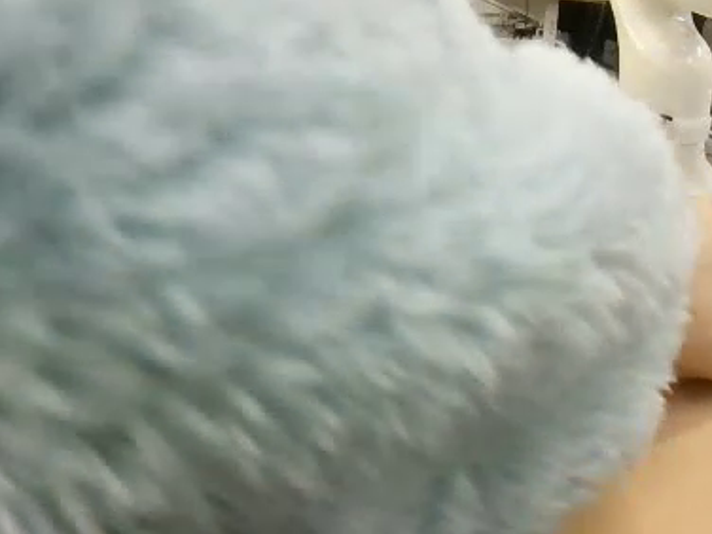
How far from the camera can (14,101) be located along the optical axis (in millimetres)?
56

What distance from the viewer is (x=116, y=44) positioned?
0.058 m

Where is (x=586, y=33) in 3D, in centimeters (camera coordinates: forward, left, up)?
(236.7, -87.1, 86.5)

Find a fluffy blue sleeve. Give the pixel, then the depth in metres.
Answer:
(156, 231), 0.058 metres

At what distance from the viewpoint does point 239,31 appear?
0.060 m

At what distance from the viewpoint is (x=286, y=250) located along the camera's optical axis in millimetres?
61

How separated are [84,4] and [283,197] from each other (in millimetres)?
26

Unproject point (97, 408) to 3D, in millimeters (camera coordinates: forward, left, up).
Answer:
(58, 23, -13)

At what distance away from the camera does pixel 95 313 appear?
57 mm

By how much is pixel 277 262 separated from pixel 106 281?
15mm

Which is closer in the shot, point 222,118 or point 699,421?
point 222,118

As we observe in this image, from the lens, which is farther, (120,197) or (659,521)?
(659,521)

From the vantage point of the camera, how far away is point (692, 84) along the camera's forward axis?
2.100 feet

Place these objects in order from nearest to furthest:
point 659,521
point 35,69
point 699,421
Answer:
point 35,69 < point 659,521 < point 699,421

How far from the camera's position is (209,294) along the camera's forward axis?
0.059 meters

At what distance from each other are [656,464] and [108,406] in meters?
0.167

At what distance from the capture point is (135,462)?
0.058 metres
